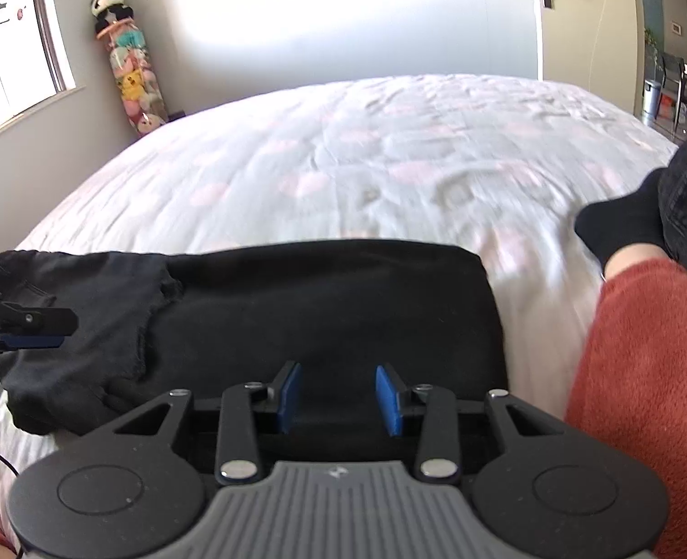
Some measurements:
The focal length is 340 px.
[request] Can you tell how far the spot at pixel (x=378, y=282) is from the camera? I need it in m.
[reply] approx. 0.23 m
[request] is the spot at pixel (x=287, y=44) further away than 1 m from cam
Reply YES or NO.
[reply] YES
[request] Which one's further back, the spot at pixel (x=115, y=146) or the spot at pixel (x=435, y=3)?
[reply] the spot at pixel (x=115, y=146)
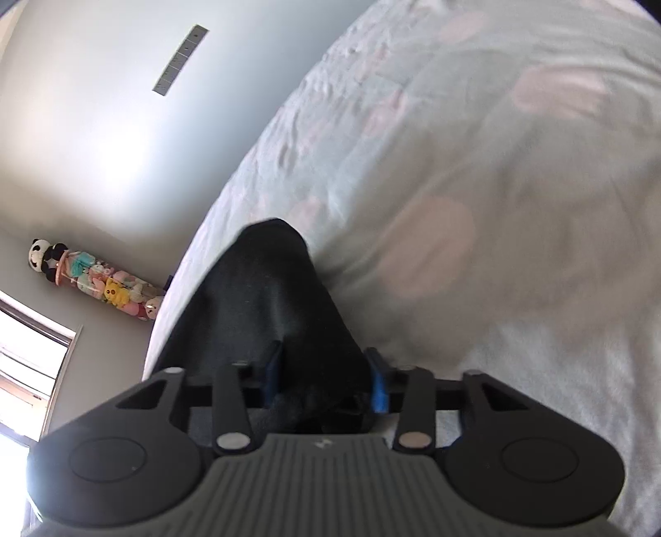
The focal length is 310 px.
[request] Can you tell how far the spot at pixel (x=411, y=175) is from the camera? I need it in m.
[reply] approx. 0.22 m
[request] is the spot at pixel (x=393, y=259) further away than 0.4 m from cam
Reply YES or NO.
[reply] NO
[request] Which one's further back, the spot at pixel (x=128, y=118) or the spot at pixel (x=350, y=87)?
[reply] the spot at pixel (x=128, y=118)
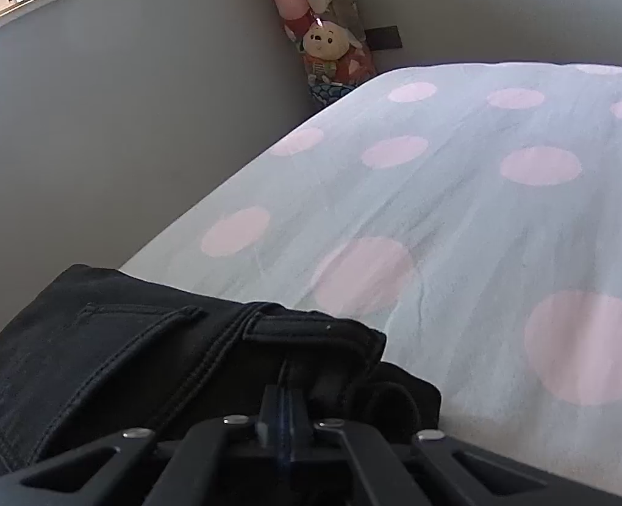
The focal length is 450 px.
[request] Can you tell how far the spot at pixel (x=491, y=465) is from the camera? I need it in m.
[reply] approx. 0.07 m
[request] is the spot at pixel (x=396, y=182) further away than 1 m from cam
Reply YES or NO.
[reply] NO
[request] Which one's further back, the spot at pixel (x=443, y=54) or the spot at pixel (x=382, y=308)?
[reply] the spot at pixel (x=443, y=54)
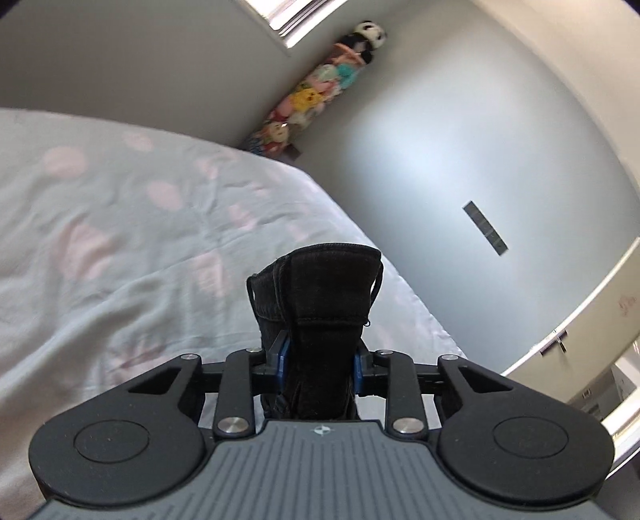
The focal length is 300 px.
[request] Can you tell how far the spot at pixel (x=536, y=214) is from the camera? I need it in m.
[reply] approx. 1.67 m
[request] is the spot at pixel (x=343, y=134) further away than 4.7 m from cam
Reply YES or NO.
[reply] NO
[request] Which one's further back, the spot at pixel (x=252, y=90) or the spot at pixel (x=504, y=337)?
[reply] the spot at pixel (x=504, y=337)
